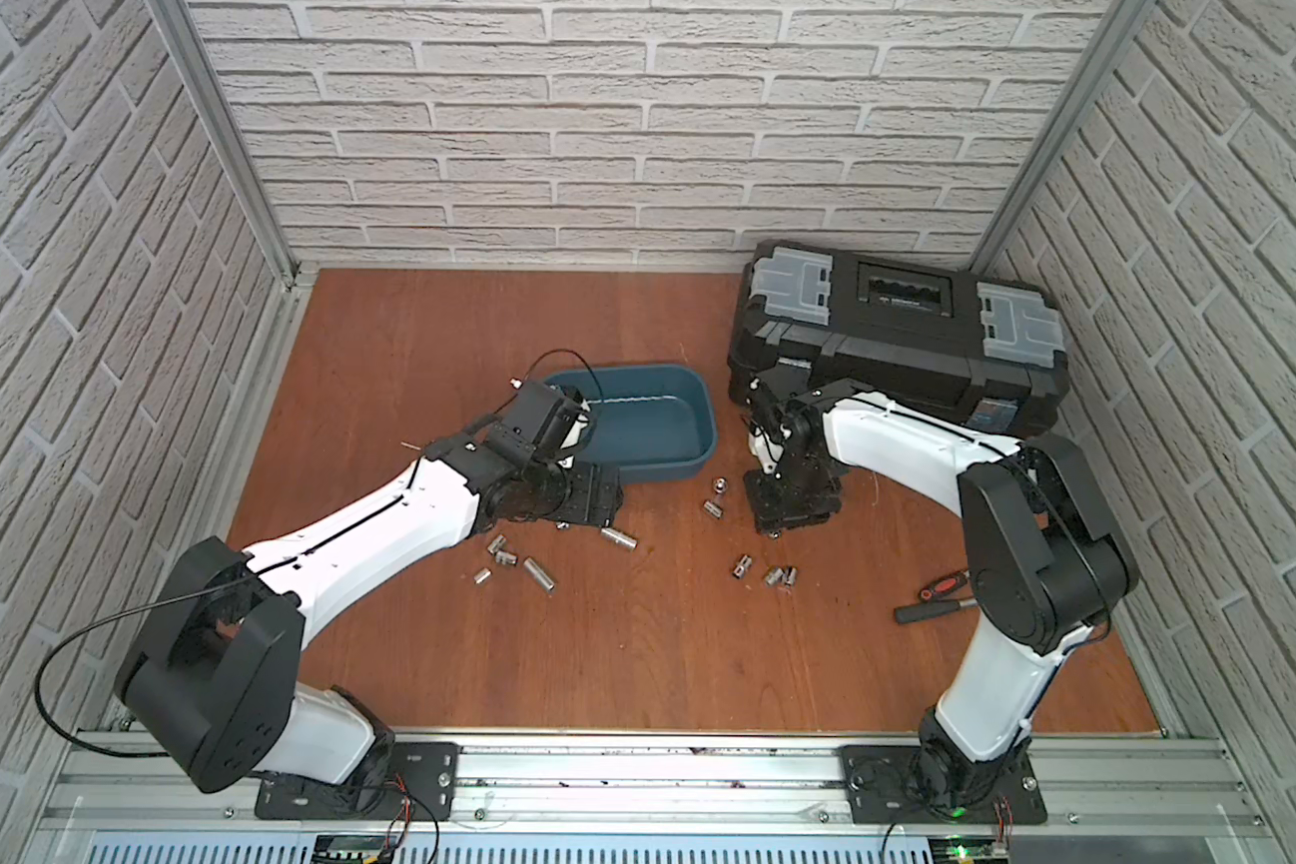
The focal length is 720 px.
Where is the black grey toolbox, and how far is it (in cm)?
(965, 339), 91.2 cm
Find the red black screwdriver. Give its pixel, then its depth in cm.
(941, 597), 87.6 cm
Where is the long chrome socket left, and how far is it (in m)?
(535, 569), 0.895 m
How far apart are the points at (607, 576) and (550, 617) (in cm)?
8.6
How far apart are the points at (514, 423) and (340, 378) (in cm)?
51.9
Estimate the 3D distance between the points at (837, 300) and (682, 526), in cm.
36.1
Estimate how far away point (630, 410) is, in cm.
105.7
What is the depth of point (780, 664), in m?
0.839
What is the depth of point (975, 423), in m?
0.922
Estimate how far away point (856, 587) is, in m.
0.896
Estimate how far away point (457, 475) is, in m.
0.595
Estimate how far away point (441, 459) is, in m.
0.606
